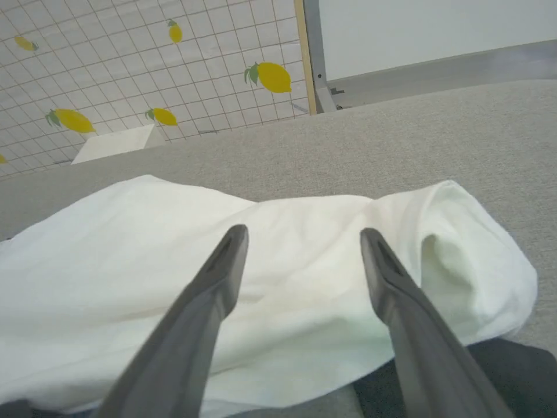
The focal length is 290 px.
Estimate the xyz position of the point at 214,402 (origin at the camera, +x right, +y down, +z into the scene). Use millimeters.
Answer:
(-34, 102, 152)

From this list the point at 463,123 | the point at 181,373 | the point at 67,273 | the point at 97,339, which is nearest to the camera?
the point at 181,373

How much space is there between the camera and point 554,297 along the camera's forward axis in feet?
0.486

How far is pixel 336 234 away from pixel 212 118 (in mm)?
726

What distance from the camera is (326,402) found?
0.479ft

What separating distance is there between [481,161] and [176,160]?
0.956 ft

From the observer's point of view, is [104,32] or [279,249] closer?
[279,249]

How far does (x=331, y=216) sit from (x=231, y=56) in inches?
25.16

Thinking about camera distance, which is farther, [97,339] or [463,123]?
[463,123]

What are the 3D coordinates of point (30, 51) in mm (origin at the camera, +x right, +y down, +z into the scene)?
(-587, -372, 675)

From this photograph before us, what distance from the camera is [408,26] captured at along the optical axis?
0.801 meters

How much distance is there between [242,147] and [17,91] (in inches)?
32.03

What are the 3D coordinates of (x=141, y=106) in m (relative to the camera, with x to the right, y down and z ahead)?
(-0.371, -0.279, 0.792)

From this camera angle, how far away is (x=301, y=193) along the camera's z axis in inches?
9.27

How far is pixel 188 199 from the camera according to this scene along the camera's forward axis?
252 mm

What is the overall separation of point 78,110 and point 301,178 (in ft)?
2.706

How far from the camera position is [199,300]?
7.5 cm

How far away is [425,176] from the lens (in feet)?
0.738

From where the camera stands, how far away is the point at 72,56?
0.690 m

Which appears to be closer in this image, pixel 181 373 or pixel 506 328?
pixel 181 373

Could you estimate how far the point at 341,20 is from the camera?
2.586 ft

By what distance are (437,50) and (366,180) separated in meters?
0.883

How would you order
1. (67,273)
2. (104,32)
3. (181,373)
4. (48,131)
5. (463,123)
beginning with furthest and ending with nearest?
(48,131)
(104,32)
(463,123)
(67,273)
(181,373)
